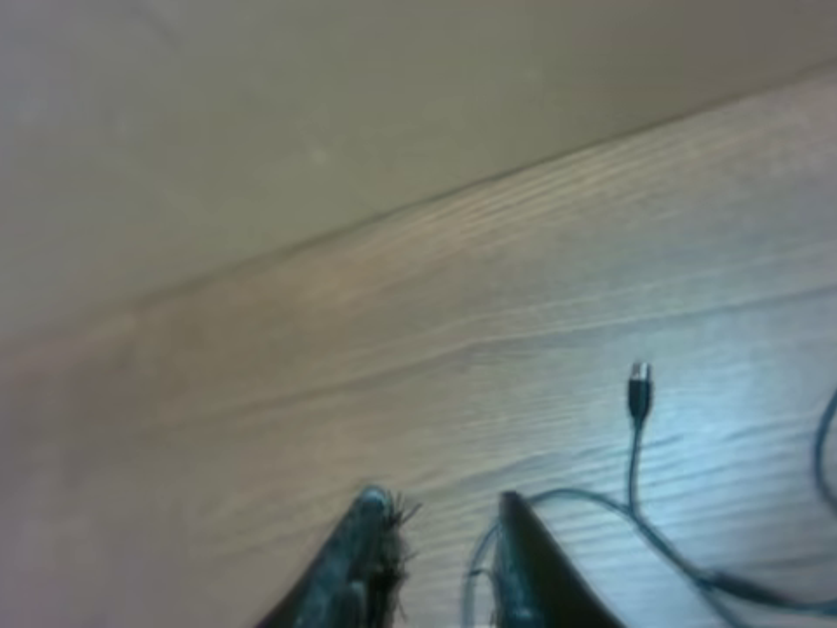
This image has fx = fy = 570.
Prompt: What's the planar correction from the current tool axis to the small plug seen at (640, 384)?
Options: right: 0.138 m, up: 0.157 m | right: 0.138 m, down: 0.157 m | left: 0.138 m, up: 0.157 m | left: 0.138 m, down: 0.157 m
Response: right: 0.138 m, down: 0.157 m

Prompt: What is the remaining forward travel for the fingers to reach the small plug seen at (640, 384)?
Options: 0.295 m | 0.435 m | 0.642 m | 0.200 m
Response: 0.295 m

